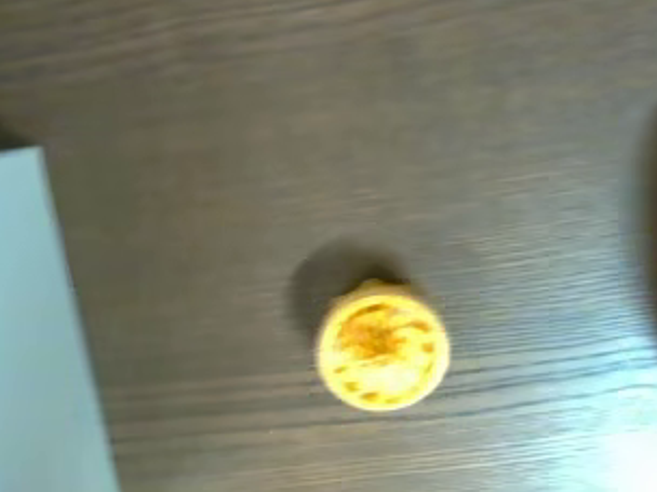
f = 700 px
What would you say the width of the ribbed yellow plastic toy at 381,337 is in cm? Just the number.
5.4
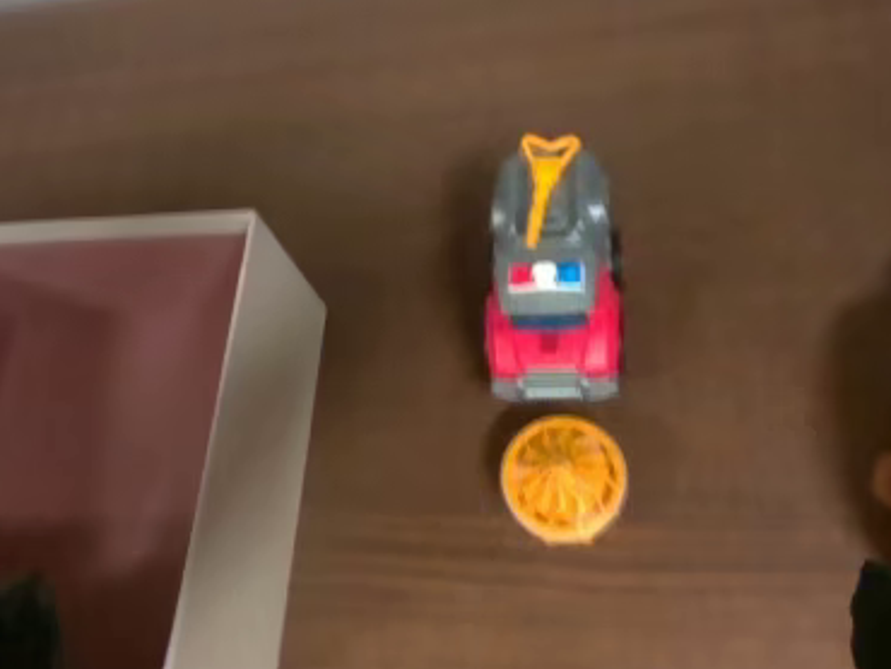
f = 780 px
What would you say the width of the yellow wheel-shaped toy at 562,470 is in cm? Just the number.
5.1
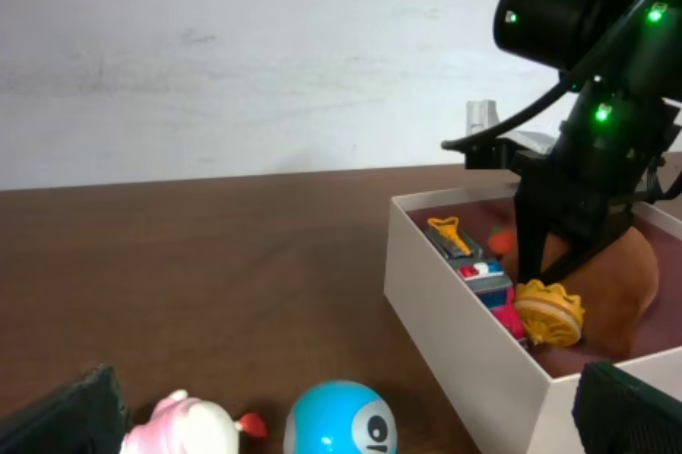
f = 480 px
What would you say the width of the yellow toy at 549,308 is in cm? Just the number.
4.5
